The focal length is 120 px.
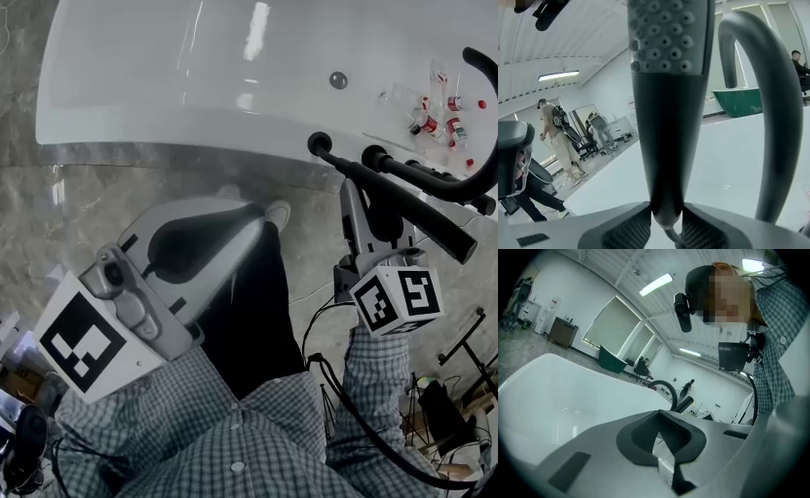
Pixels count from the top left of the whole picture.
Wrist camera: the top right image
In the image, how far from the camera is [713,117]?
302.1cm

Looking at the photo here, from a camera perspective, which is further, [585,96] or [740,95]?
[585,96]

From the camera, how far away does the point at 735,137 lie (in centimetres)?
65.6

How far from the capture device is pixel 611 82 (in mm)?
4174

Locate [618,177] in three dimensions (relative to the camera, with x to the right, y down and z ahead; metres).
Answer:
(-0.186, 0.268, 0.578)

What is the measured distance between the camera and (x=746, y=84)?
2.565m

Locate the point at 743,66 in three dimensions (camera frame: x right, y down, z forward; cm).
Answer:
(216.6, -151.3, 245.6)

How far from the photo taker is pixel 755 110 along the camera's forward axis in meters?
2.064

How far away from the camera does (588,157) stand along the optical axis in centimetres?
387.9

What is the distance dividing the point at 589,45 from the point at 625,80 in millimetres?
1532

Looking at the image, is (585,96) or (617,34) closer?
(617,34)

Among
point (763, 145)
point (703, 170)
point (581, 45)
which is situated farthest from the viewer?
point (581, 45)

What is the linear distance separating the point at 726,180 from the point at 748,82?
297.1 cm

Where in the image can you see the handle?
(665, 214)

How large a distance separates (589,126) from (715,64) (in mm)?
3929

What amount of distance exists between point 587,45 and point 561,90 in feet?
8.029

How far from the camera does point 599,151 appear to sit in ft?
13.062

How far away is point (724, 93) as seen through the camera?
7.385 feet

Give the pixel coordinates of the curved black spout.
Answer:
(775,98)
